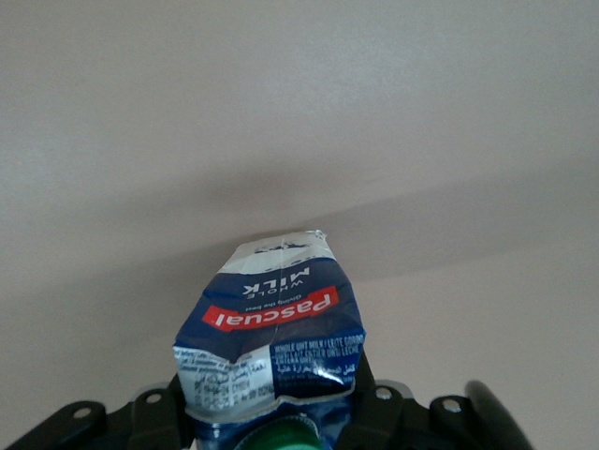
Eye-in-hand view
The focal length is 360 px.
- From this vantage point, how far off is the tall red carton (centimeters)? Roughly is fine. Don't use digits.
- not in view
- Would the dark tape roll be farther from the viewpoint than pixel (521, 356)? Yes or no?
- not in frame
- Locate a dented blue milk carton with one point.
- (276, 318)
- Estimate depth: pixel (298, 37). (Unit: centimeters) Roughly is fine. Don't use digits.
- thirty-one centimetres
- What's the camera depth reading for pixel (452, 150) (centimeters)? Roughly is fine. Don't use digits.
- thirty-four centimetres
